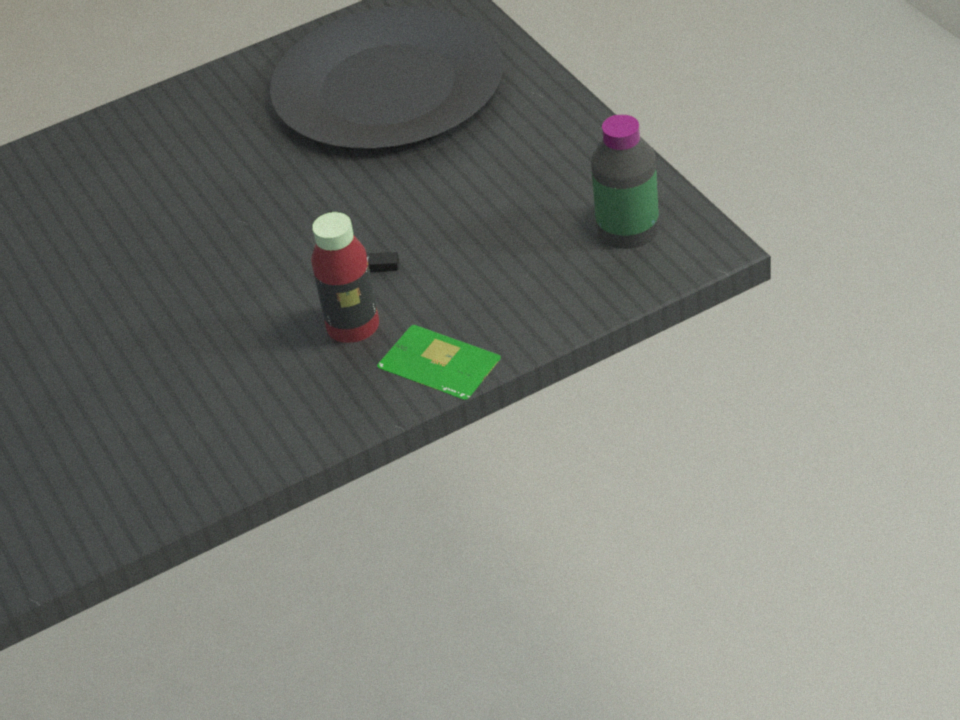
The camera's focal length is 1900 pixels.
Measure how far the plug at column 383, row 262 and the bottle at column 624, row 185 are from each other. No need to be exact.
Approximately 0.2 meters.

What distance is the card at column 439, row 362 from the camera at? No need to be exact.
Approximately 1.5 meters.

is the plug at column 383, row 262 behind the point at column 714, row 164 depth-wise
Write 1 for yes and 0 for no.
0

Is the point at column 164, row 637 in front of the point at column 571, row 230, as seen from the camera? Write 1 for yes and 0 for no.
0

distance from camera to the bottle at column 624, row 185? No need to be exact.
Approximately 1.5 meters.

What's the camera-distance offset of the point at column 684, row 161 beyond the point at column 512, row 159? No need to be exact.
Approximately 1.4 meters.

What is the depth value of the point at column 265, row 287? No need to be exact.
Approximately 1.6 meters.

What is the distance between the camera and the point at column 379, row 90? No need to be exact.
Approximately 1.8 meters.

